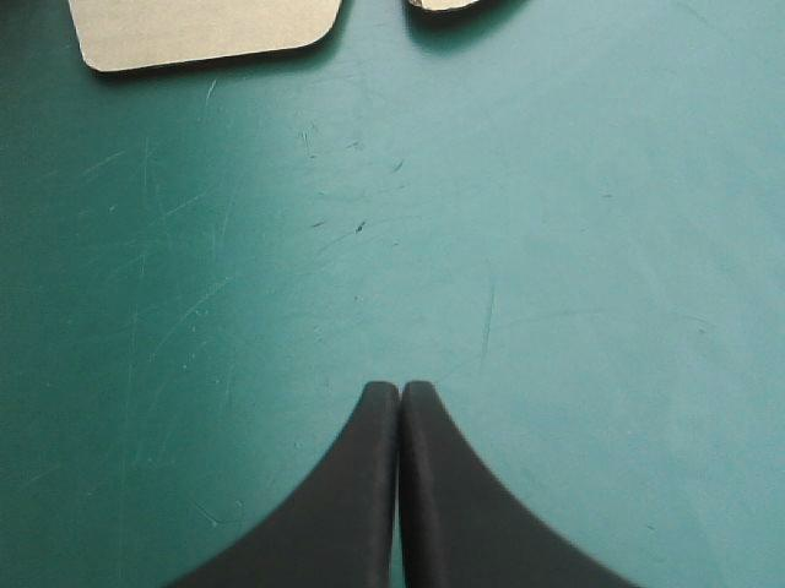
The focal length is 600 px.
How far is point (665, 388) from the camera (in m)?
0.217
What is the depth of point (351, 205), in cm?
25.5
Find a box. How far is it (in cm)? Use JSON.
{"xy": [209, 31], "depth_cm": 29.5}
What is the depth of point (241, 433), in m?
0.222
